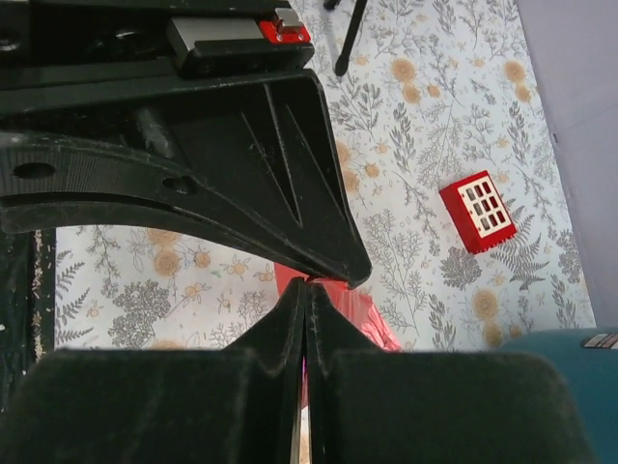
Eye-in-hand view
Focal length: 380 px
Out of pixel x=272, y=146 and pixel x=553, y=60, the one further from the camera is pixel x=553, y=60.
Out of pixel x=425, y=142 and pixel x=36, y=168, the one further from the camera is pixel x=425, y=142.
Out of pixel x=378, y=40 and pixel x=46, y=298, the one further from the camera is pixel x=378, y=40.
